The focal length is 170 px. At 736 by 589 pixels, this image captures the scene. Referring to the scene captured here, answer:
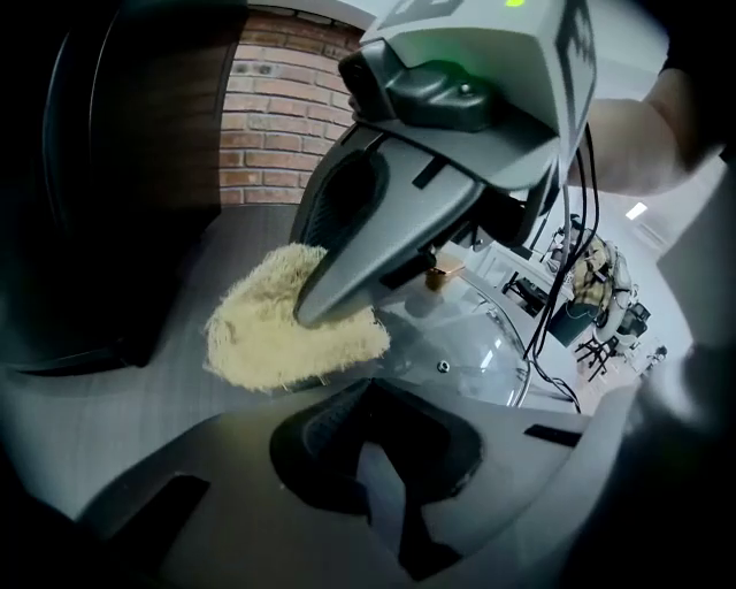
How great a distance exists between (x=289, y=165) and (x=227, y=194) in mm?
225

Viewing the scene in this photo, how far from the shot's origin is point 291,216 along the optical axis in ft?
1.412

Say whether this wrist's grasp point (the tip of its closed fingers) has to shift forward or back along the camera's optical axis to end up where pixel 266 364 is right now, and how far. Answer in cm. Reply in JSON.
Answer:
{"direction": "back", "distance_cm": 2.2}

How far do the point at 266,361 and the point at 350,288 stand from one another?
6.5cm

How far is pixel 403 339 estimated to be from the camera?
170 mm

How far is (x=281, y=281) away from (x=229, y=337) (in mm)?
46

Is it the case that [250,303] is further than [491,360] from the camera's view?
No

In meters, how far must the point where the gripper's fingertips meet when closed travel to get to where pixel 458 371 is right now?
0.095

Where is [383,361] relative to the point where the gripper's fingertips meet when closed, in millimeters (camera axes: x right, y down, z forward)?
(5, 6, 35)

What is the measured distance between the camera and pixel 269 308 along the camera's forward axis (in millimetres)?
94

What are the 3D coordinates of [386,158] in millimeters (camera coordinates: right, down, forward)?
(10, -69, 75)

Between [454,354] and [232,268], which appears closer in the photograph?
[454,354]

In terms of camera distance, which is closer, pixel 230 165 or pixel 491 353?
pixel 491 353

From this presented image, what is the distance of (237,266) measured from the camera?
0.683ft

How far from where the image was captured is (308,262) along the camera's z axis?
97 millimetres

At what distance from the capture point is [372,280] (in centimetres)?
8.2

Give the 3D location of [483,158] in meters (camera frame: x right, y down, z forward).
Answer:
(0.043, -0.051, 0.048)

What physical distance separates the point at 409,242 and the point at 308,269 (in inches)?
2.34

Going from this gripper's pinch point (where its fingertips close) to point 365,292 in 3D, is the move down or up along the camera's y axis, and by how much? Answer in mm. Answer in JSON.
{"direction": "up", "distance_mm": 54}

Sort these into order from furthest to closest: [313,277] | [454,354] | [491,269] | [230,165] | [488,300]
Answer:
[491,269]
[230,165]
[488,300]
[454,354]
[313,277]

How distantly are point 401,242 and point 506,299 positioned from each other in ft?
1.235

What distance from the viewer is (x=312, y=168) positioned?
50.8 cm

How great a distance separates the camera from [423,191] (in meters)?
0.065

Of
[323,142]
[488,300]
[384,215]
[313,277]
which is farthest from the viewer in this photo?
[323,142]

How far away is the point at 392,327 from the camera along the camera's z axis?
0.592 feet

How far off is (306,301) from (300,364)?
3.7 cm

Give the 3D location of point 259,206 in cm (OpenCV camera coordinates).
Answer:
(-34.8, -27.9, 46.9)
